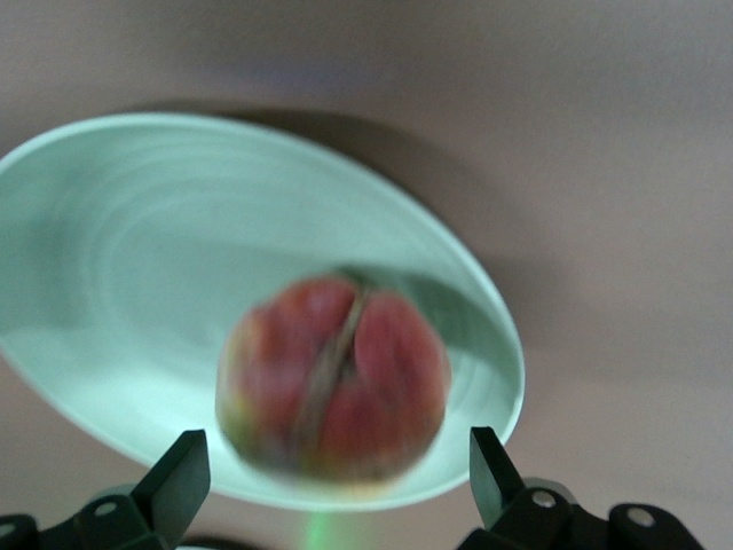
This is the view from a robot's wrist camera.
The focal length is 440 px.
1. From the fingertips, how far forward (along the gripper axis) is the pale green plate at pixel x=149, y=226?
Approximately 0.4 in
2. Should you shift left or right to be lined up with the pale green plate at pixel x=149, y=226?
Left
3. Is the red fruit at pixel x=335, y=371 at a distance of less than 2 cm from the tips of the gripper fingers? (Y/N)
N
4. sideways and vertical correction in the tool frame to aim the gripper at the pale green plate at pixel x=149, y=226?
Left 2.8 in and up 3.1 in
